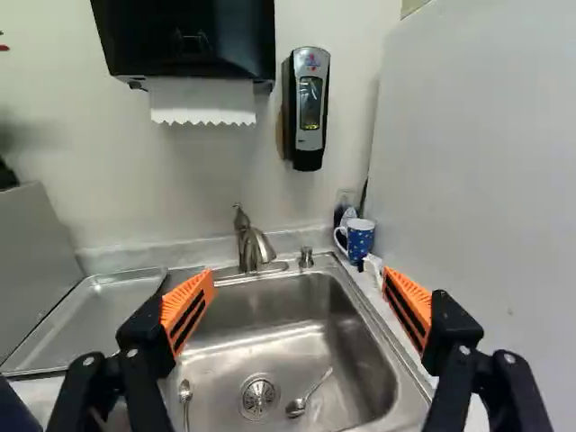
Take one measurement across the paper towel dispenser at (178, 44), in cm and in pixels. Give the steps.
Physical size ≈ 28.8 cm
Endpoints: (102, 44), (274, 44)
Apparent size = 274 - 102 = 172 px
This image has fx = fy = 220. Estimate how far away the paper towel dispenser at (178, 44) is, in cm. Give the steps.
Depth = focal length × physical size / apparent size = 220 × 28.8 / 172 = 36.8 cm
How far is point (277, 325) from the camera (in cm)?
71.3
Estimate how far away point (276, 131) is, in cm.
65.4
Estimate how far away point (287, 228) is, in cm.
78.9
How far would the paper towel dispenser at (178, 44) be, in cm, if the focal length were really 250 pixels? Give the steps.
Depth = focal length × physical size / apparent size = 250 × 28.8 / 172 = 41.9 cm
